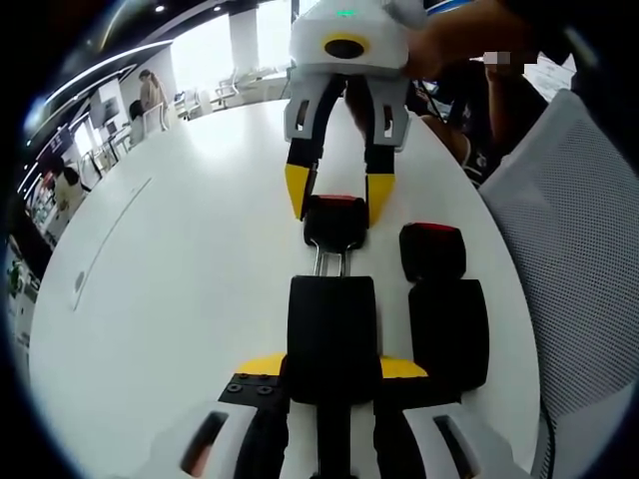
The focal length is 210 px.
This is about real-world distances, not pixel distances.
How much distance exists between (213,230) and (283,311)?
4.56 inches

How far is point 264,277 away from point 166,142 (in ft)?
1.943

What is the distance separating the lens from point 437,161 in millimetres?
270

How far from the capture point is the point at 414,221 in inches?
7.56

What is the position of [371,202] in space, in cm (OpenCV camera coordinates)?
(3.3, -4.2, 16.2)

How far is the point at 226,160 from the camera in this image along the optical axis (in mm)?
273

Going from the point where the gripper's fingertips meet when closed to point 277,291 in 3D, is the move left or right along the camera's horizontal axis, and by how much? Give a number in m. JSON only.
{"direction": "left", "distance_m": 0.042}

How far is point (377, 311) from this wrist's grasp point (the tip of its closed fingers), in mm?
43

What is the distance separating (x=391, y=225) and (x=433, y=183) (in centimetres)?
10.6

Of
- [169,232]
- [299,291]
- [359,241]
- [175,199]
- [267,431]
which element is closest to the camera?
[267,431]

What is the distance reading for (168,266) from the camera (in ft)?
0.530

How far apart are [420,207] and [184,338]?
0.249 metres

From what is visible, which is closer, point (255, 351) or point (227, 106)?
point (255, 351)

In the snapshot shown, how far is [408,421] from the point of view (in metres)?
0.048

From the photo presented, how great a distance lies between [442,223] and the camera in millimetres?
191

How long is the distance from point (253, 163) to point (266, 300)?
207 mm

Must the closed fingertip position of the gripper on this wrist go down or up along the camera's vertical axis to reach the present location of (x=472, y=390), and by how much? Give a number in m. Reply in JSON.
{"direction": "down", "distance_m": 0.037}

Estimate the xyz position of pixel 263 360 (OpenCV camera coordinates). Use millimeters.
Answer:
(-34, 53, 93)

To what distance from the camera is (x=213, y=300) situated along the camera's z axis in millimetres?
144

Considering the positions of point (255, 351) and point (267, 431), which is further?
point (255, 351)

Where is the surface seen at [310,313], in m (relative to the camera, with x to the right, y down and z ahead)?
(-0.011, 0.031, 0.107)

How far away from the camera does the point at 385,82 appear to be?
4.63 inches

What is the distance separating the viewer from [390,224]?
18.9 cm

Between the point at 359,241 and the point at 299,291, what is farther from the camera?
the point at 359,241

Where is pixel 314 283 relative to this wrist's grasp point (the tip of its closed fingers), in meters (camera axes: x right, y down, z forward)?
(-0.013, -0.042, 0.001)

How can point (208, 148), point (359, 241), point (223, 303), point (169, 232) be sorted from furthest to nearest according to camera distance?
point (208, 148) > point (169, 232) > point (359, 241) > point (223, 303)
